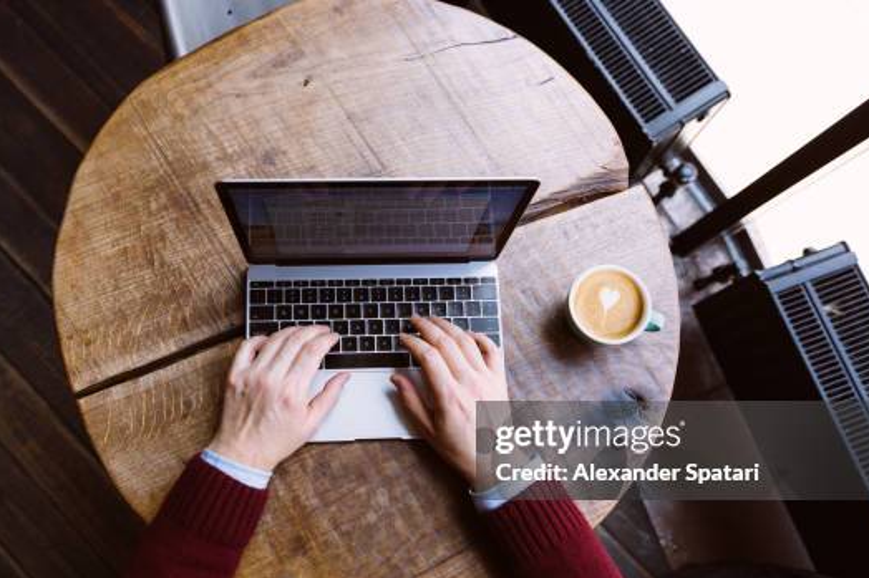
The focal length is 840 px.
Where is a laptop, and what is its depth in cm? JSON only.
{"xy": [372, 274], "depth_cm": 93.1}
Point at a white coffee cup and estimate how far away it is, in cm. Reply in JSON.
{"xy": [640, 325], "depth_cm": 91.3}
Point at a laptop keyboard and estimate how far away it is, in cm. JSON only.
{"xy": [373, 313], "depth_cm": 92.4}
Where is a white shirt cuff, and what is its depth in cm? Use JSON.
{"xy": [501, 491], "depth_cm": 87.7}
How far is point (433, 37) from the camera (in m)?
1.024
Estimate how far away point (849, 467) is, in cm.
121.7
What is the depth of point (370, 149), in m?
0.984
